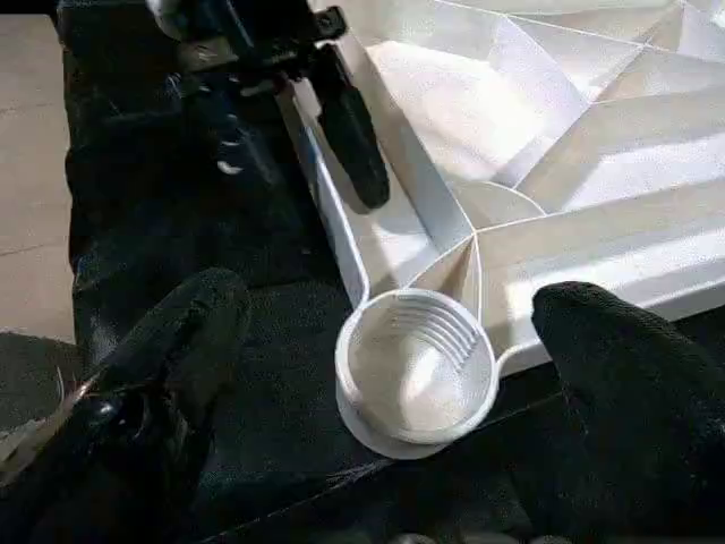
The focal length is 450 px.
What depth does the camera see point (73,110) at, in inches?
12 in
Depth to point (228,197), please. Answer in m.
0.26 m
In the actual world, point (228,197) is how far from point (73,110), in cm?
13 cm
